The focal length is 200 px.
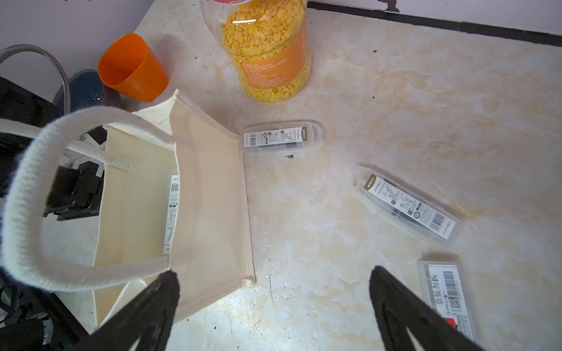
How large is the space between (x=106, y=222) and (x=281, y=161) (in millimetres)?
253

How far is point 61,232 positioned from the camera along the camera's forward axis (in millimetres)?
418

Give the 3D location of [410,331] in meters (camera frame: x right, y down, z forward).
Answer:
(0.050, 0.055, 0.072)

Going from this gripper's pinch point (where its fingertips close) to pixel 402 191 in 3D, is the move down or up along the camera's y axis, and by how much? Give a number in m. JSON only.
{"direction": "up", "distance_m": 0.023}

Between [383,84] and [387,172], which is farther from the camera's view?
[383,84]

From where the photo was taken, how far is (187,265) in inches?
8.09

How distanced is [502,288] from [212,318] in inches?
15.32

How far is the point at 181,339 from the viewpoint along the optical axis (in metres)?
0.31

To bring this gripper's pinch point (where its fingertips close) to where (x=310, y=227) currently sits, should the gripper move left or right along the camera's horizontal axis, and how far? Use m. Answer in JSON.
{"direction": "right", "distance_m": 0.056}

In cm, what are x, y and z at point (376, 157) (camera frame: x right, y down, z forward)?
(16.2, -1.8, 31.1)

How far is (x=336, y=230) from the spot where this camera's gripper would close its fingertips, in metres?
0.23

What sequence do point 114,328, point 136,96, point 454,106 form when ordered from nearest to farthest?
point 114,328 → point 454,106 → point 136,96

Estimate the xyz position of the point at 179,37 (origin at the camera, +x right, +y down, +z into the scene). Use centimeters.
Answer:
(-23.5, -30.8, 48.9)

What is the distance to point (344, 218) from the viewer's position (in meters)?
0.30

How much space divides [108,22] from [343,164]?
27.42 inches

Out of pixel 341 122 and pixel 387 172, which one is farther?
pixel 341 122

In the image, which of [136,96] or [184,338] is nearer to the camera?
[184,338]

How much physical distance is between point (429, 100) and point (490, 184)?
13.9 cm

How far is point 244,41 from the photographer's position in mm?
255

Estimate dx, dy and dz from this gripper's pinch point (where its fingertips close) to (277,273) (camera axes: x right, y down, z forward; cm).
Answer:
(0.3, 9.7, 20.6)

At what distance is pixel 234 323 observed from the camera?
297 mm

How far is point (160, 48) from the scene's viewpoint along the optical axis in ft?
1.62

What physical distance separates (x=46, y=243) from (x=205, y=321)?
1.325ft

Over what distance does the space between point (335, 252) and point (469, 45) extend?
1.262 ft

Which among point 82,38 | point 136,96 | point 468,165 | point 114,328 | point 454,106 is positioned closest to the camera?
point 114,328

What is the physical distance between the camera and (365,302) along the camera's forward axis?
0.874 ft

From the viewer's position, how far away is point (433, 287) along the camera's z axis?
24.3cm
